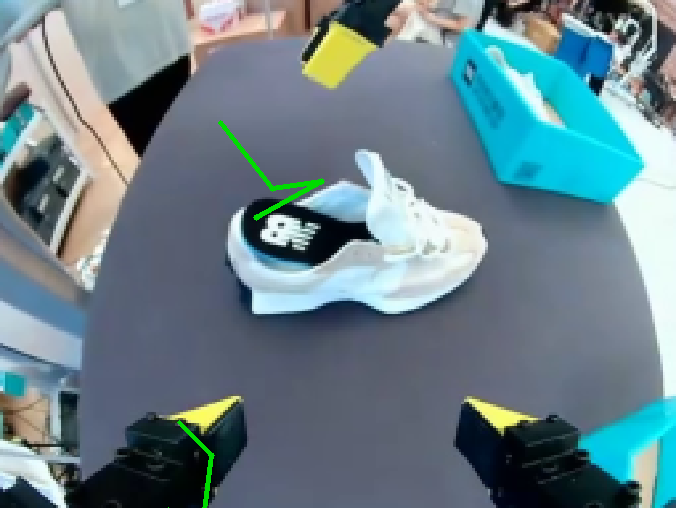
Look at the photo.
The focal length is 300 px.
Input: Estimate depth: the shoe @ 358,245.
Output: It's 10 inches away.
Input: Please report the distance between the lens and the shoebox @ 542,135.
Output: 13 inches.
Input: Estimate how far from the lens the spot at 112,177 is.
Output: 61 inches.
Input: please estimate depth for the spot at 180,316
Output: Depth: 13 inches.
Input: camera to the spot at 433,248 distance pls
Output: Somewhere near 11 inches.
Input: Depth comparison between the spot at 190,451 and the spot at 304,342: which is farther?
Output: It's the spot at 304,342.
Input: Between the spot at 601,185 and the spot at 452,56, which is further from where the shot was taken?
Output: I'd go with the spot at 452,56.
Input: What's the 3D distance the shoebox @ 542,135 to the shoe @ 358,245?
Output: Roughly 13 inches in a straight line.
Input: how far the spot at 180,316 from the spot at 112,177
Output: I get 74 inches.
